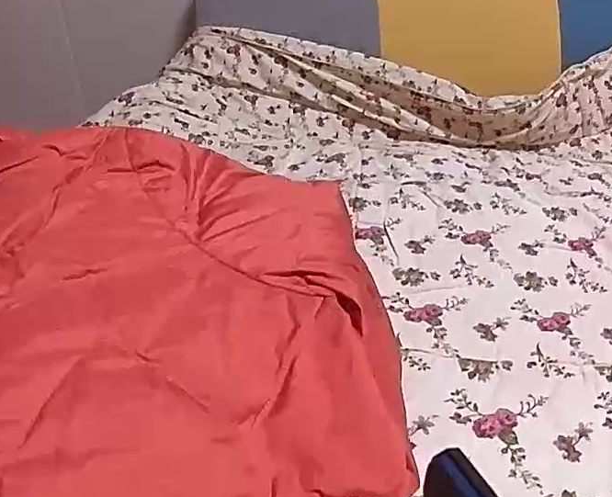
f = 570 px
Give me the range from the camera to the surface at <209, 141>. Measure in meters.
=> Roughly 0.837 m from the viewpoint.
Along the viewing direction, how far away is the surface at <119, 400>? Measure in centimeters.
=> It's about 21.4 cm away.
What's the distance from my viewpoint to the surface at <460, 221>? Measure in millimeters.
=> Roughly 489 mm.
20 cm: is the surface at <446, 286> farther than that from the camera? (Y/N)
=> Y
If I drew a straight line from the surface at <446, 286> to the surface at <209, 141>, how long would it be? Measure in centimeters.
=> Around 53.1 cm.
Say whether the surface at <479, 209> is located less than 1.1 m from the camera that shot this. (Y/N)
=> Y
